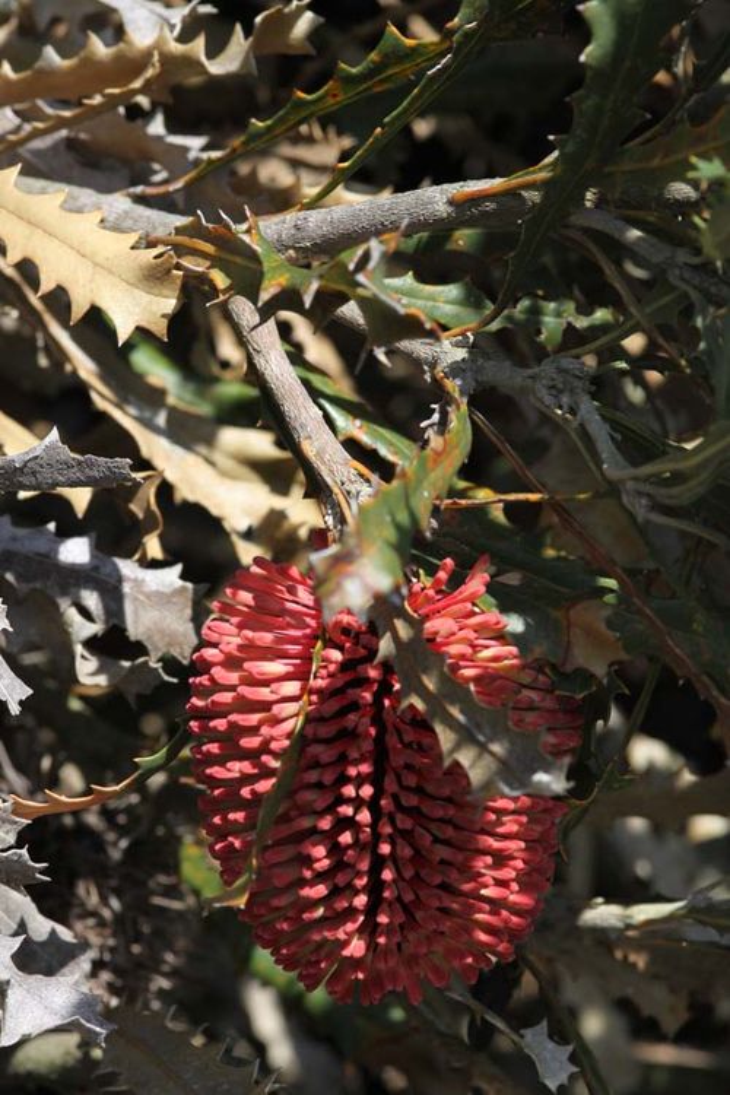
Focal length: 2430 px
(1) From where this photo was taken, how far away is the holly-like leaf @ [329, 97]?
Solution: Approximately 57.6 cm.
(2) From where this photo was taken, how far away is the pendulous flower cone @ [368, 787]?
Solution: Approximately 51.5 cm.
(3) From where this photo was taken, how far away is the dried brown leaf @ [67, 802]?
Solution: Approximately 54.5 cm.
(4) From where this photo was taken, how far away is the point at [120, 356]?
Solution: Approximately 66.7 cm.
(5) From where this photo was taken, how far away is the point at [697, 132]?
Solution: Approximately 50.9 cm.
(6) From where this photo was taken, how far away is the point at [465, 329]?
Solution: Approximately 55.2 cm.
